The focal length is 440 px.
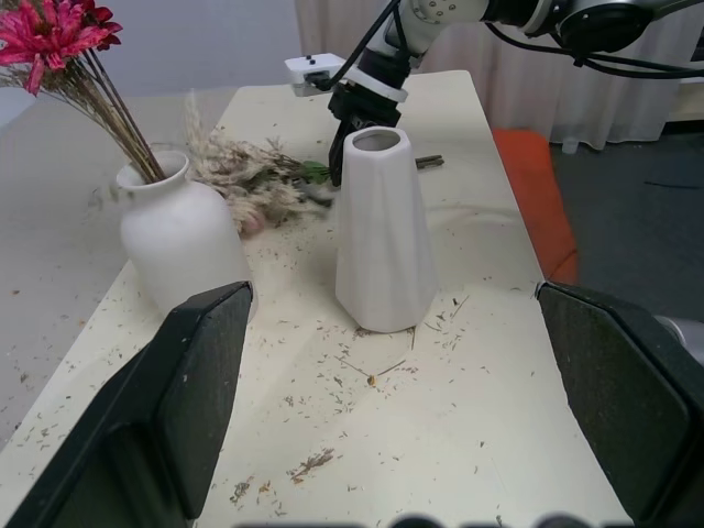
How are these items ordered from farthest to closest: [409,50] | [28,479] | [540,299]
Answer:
[409,50]
[28,479]
[540,299]

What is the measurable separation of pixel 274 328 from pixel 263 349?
20mm

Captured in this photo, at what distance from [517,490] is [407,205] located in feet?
0.563

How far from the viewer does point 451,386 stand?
0.285m

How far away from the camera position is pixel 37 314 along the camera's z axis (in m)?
0.374

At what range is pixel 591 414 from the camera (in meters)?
0.081

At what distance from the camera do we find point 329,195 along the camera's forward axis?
0.460 metres

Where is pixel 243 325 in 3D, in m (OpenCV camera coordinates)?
(-0.025, 0.014, 0.100)

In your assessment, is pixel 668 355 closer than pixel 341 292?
Yes

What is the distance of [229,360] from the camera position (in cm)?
8.9

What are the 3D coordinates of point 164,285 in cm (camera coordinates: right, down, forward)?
(-12.4, 1.3, 28.6)

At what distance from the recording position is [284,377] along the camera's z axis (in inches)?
11.87

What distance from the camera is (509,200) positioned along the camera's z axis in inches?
17.06

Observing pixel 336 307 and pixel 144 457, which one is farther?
pixel 336 307

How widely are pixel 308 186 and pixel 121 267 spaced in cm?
20.1

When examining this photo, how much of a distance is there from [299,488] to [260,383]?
0.078m

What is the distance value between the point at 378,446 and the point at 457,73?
62.6 cm

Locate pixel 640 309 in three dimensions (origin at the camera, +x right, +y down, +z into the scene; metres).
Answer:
(0.052, 0.008, 0.077)

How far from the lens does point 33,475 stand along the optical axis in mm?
267

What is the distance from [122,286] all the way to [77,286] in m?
0.047

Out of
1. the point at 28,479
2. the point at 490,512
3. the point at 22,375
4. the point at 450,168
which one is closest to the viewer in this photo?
the point at 490,512

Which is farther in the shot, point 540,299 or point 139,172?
point 139,172

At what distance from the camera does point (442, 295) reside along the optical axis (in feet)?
1.131
